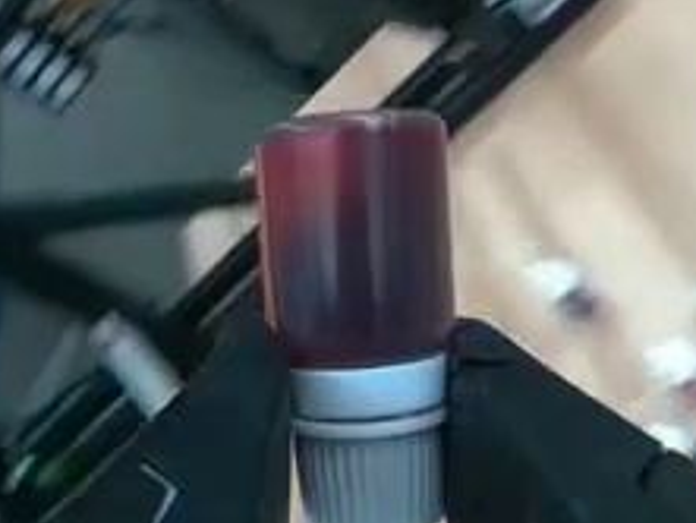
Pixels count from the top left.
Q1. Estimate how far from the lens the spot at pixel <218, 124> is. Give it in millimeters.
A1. 2025 mm or so.

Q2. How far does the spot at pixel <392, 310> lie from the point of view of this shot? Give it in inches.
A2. Maybe 3.8 in.

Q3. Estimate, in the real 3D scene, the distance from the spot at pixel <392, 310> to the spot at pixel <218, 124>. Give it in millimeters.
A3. About 1968 mm, straight-line.

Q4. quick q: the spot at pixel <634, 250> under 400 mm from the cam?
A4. No.

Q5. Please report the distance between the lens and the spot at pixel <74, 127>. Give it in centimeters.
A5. Estimated at 201.4 cm.

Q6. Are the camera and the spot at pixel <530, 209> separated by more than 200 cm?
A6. No.

